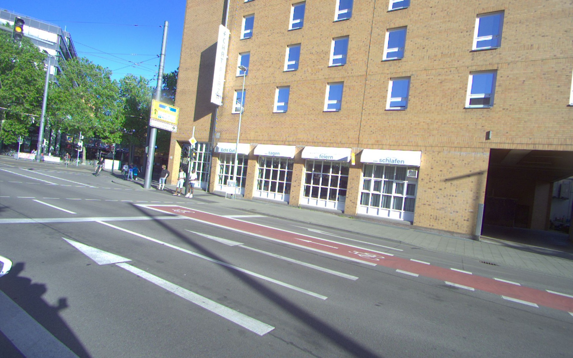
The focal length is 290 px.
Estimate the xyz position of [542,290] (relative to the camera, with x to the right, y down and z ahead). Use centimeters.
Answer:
(587, 230, 679)

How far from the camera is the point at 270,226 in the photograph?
11044mm

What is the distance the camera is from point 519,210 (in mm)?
26423

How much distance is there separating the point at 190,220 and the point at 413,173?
11.5 meters

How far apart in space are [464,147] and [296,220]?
902 centimetres

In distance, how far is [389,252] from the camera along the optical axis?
9.17m

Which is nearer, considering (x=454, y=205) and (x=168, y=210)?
(x=168, y=210)

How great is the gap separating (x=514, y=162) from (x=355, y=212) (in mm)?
9955

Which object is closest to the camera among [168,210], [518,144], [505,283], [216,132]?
[505,283]

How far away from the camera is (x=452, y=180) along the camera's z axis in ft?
48.4

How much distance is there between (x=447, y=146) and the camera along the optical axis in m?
14.9

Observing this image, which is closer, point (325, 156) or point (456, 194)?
point (456, 194)

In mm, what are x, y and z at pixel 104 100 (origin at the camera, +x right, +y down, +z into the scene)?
(-34799, -15880, 55913)

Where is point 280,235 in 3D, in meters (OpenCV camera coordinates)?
(-0.24, 1.50, 9.42)

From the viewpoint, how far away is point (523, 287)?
269 inches

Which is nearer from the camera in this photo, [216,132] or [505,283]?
[505,283]

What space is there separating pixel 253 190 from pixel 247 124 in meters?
4.75

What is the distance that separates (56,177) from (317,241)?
70.5 ft

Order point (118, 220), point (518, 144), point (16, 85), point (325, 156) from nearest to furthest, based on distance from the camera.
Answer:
1. point (118, 220)
2. point (518, 144)
3. point (325, 156)
4. point (16, 85)

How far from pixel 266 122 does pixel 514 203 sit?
21.3 m

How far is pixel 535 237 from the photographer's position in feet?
58.1

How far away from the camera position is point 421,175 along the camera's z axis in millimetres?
15502

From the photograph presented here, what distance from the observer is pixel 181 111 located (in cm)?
2588
